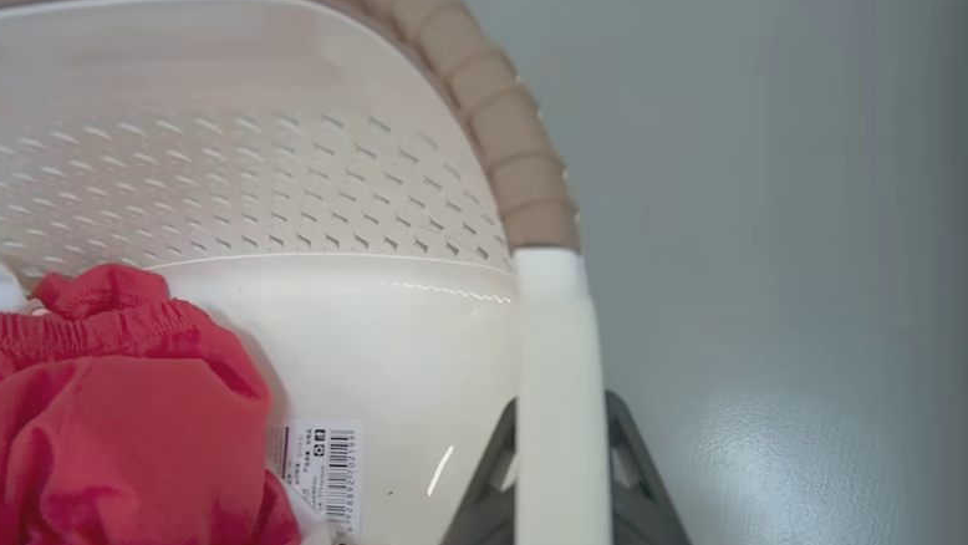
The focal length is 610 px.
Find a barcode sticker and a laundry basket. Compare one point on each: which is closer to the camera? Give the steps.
Barcode sticker: at (316, 447), depth ≈ 22.5 cm
Laundry basket: at (199, 98), depth ≈ 15.0 cm
Depths: 15.0 < 22.5
Answer: laundry basket
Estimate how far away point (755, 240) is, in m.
0.21
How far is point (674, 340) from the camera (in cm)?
21.7
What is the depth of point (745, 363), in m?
0.21
